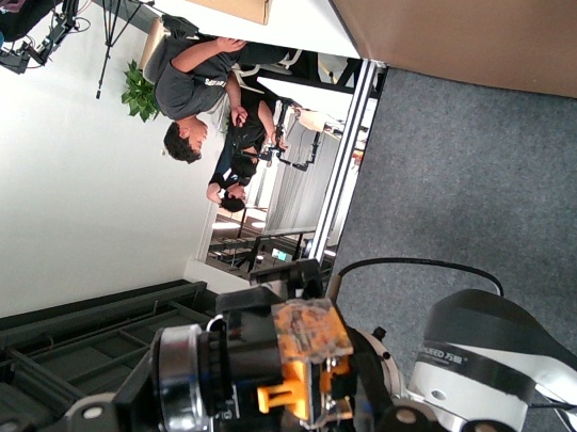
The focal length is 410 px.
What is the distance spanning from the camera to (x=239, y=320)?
0.14 m

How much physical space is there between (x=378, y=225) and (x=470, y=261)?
30.0 cm

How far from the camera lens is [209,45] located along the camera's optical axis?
2.21 meters

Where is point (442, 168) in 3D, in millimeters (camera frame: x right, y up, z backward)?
(470, 147, -1258)

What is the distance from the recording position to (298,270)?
252mm

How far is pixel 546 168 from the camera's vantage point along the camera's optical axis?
1153 mm

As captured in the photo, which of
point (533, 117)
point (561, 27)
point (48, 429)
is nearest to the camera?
point (48, 429)

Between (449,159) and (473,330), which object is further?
(449,159)

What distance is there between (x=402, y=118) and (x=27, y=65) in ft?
3.57

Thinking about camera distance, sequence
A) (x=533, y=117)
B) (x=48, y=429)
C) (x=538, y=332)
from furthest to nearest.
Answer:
(x=533, y=117) → (x=538, y=332) → (x=48, y=429)

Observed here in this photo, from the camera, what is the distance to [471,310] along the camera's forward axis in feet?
1.18

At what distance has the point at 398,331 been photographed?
1.34 m

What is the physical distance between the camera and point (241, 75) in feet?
8.39

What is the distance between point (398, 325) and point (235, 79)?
185.0 cm

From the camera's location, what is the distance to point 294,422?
142 millimetres

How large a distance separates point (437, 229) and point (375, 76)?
51.6 centimetres

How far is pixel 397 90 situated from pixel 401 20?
1.245 ft

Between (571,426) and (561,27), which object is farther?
(561,27)

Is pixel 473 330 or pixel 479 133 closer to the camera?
pixel 473 330

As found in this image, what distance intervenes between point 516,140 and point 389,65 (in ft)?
1.42

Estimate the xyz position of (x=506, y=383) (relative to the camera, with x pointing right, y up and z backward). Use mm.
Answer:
(177, -136, -330)

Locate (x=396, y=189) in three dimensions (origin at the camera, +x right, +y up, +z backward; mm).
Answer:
(343, 85, -1312)

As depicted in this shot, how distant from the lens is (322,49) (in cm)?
129.5
